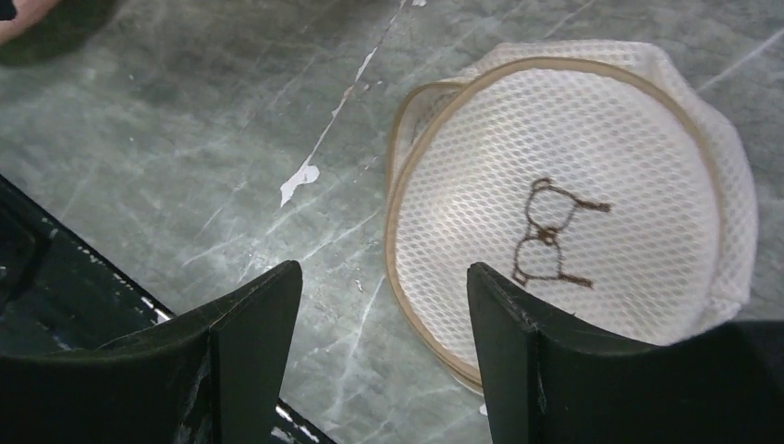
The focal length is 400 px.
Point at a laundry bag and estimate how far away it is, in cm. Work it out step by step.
Location: (569, 171)
Opposite edges: (386, 243), (744, 155)
Apparent size = sqrt((744 - 386)^2 + (243 - 155)^2) = 369 px
Actual size: about 17.8 cm
Distance = focal length * actual size / apparent size = 400 * 17.8 / 369 = 19.3 cm
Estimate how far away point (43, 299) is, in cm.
28.7
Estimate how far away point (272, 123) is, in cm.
25.9
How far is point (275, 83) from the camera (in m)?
0.260
